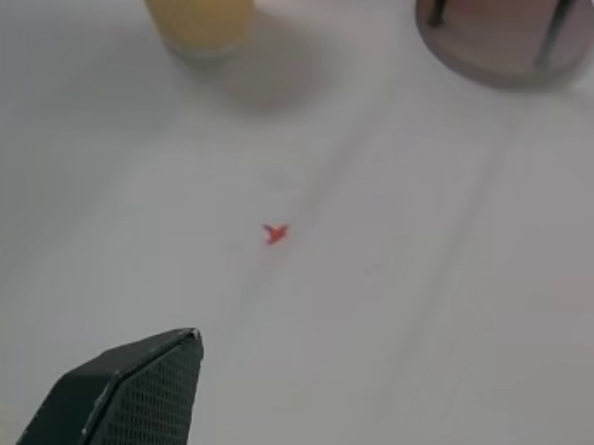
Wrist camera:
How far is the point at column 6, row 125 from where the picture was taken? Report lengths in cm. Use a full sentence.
The point at column 6, row 125 has a depth from the camera of 36.4 cm.
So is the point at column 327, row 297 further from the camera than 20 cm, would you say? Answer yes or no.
Yes
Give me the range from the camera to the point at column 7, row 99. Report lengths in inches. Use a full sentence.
From where the picture was taken, the point at column 7, row 99 is about 14.7 in away.
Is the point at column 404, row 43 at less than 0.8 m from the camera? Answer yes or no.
Yes
